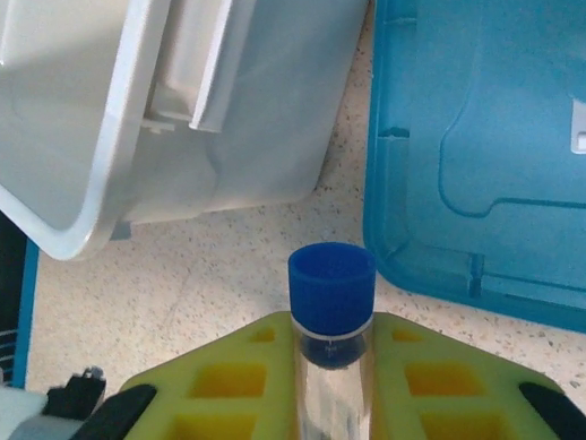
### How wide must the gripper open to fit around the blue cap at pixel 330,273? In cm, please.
1.4 cm

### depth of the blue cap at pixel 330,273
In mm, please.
75 mm

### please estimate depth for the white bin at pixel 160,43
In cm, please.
16.5 cm

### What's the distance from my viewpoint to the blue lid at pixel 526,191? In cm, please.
23.5 cm

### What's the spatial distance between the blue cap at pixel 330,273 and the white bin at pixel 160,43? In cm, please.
12.9 cm

